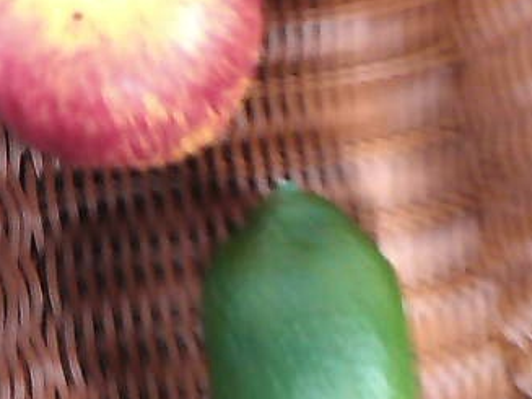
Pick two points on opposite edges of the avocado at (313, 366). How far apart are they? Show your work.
True size ≈ 4.8 cm
Opposite edges: (210, 383), (412, 350)
Size in pixels = √((412 − 210)² + (383 − 350)²) = 205 px
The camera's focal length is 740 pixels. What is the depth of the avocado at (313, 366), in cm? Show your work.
Depth = focal length × true size ÷ size in pixels = 740 × 4.8 ÷ 205 = 17.3 cm
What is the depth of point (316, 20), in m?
0.231
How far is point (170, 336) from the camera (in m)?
0.218
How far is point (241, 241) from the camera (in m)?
0.178
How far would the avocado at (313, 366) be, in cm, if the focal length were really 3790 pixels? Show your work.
Depth = focal length × true size ÷ size in pixels = 3790 × 4.8 ÷ 205 = 88.7 cm
